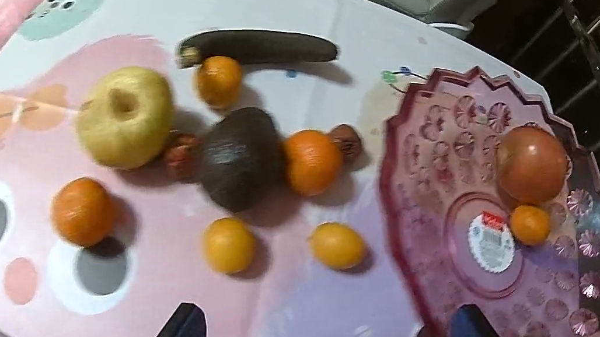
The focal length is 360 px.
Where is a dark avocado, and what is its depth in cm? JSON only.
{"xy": [240, 159], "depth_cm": 20.9}
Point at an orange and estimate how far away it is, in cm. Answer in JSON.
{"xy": [84, 211], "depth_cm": 18.6}
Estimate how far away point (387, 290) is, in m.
0.258
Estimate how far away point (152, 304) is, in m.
0.210
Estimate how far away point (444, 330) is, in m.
0.184
